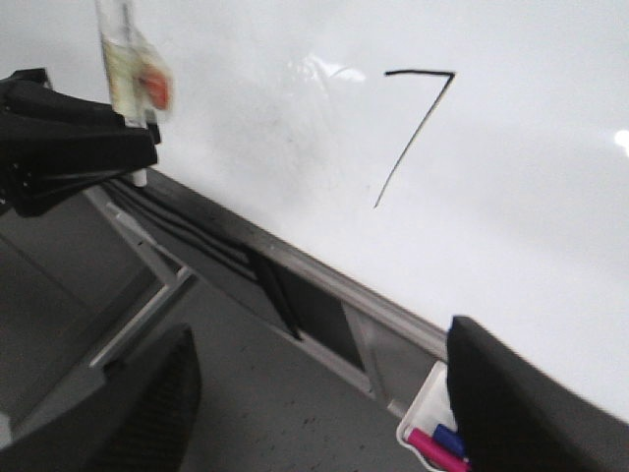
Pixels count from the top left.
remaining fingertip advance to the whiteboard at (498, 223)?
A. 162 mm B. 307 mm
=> A
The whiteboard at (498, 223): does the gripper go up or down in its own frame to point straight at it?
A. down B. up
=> A
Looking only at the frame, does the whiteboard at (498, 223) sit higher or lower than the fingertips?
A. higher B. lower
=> A
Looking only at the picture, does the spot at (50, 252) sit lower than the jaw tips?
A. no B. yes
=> A
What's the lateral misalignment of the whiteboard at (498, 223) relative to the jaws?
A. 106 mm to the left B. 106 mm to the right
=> B
